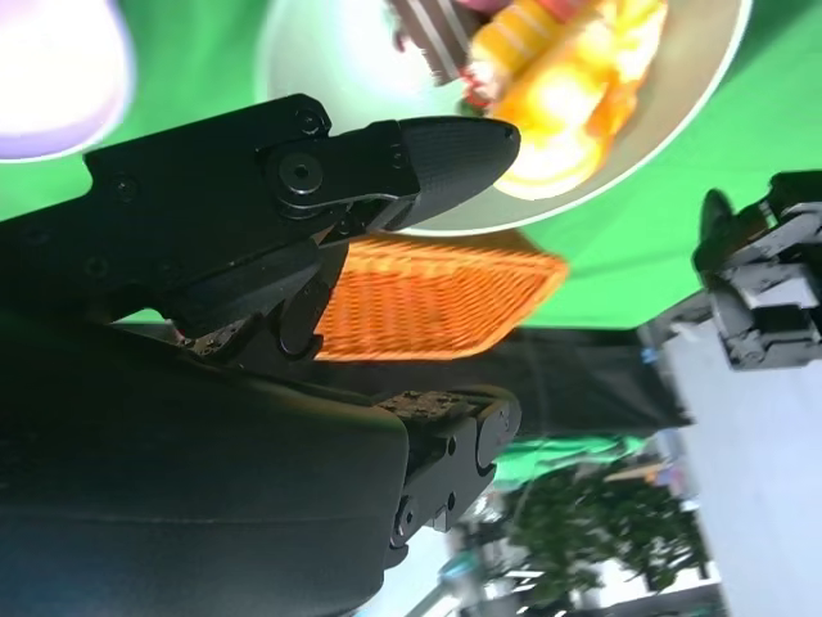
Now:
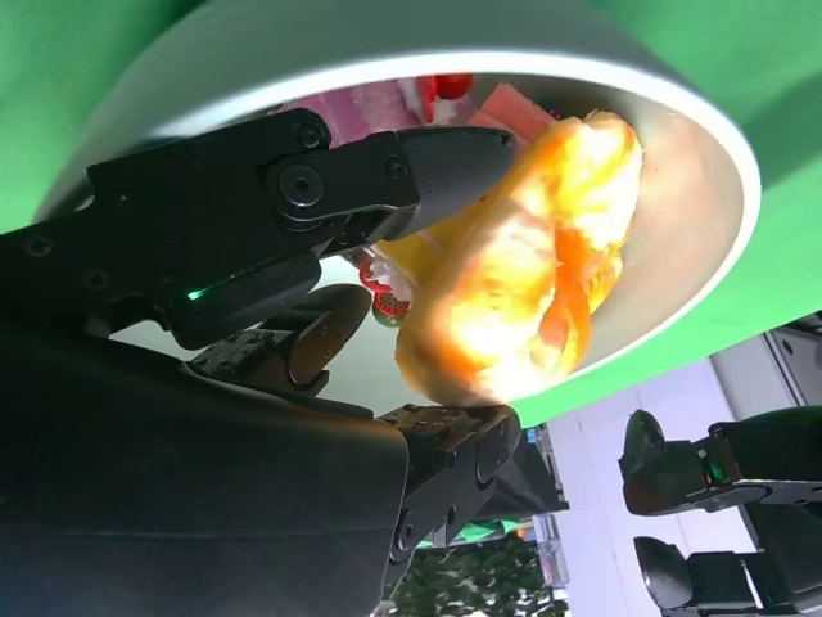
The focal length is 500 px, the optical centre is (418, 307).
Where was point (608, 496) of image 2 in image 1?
[744, 432]
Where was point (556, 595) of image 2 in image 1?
[685, 507]
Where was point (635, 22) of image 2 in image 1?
out of view
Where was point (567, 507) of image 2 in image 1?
[692, 422]
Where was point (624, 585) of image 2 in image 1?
[770, 522]
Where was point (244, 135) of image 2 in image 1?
on the gripper
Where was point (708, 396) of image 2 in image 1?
out of view
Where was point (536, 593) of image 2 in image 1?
[673, 542]
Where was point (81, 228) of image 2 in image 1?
on the gripper
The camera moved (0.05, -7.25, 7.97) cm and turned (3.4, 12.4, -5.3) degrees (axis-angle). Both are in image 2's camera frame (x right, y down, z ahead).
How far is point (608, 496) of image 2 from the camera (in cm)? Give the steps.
In image 1: (744, 432)
Lens distortion: small
Without the rotation = (744, 432) rotated by (-3.4, -12.4, 5.3) degrees = (599, 472)
Shift in y = 472 - 496 = -24 px
Pixels from centre = 472 - 307 = 165 px
Depth = (focal length * move down - pixels from centre * move ahead) / shift = (500 * (-7.25) - 165 * 7.97) / (-24) = (-3625 - 1315.05) / (-24) = -4940.05 / (-24) = 205.8 cm
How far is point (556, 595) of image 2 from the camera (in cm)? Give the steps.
In image 1: (685, 507)
Lens distortion: small
Without the rotation = (685, 507) rotated by (-3.4, -12.4, 5.3) degrees = (544, 542)
Shift in y = 542 - 595 = -53 px
Pixels from centre = 542 - 307 = 235 px
Depth = (focal length * move down - pixels from centre * move ahead) / shift = (500 * (-7.25) - 235 * 7.97) / (-53) = (-3625 - 1872.95) / (-53) = -5497.95 / (-53) = 103.7 cm
